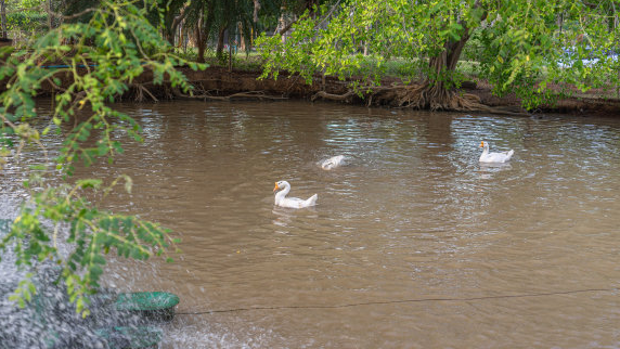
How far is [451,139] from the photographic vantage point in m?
16.6

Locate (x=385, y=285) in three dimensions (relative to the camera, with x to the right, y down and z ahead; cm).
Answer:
(81, 120, 680)

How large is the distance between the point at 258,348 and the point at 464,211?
509 centimetres

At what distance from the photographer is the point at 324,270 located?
717 cm

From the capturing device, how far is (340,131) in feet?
57.7

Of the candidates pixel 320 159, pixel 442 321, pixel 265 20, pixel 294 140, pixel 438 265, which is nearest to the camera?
pixel 442 321

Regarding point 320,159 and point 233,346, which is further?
point 320,159

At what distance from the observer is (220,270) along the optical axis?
7088 millimetres

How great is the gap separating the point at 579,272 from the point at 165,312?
184 inches

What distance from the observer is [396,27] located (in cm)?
1169

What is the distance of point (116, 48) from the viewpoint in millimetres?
3206

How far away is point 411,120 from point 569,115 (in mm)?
6228

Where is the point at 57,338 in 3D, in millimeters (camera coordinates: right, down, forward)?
(-2051, 1336, 5112)

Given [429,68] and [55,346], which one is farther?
[429,68]

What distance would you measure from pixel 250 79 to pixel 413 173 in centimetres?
1467

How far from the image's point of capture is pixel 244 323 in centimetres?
589

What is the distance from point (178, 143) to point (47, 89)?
35.1 ft

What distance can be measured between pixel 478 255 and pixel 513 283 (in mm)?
873

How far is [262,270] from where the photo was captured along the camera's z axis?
23.4ft

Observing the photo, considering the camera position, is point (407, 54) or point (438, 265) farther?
point (407, 54)

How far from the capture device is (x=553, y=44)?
9.75 m

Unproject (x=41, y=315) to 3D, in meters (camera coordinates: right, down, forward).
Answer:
(-2.25, 1.19, 5.27)

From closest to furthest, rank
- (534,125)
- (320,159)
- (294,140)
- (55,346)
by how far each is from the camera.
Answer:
(55,346), (320,159), (294,140), (534,125)
